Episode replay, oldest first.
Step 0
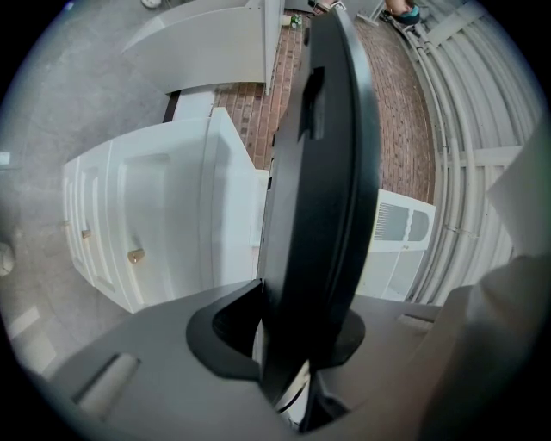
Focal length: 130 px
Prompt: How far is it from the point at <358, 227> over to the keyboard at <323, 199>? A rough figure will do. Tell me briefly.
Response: Looks like 18mm.

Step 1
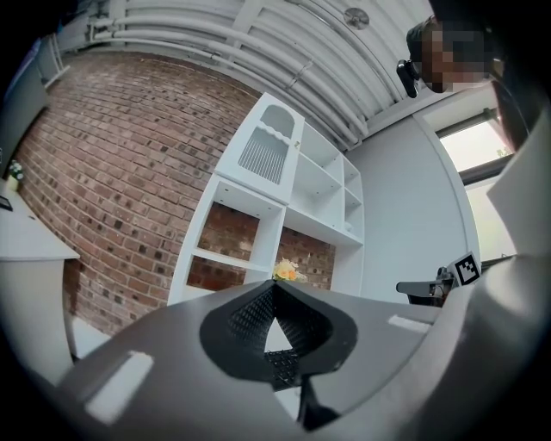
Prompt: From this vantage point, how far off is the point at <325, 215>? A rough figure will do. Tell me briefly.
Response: Somewhere near 836mm.

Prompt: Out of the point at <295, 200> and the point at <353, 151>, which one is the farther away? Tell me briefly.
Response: The point at <353, 151>, I'd say.

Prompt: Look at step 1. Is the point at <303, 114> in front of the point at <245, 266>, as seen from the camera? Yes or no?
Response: no

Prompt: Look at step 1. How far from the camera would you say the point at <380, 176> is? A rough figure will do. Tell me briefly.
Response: About 1123mm from the camera.

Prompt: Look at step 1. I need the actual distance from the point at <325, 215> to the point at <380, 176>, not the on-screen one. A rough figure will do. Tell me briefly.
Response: Approximately 922mm.

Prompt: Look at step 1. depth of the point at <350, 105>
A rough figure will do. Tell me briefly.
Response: About 1222mm.

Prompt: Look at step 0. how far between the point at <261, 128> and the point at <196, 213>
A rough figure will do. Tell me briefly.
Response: I get 806mm.

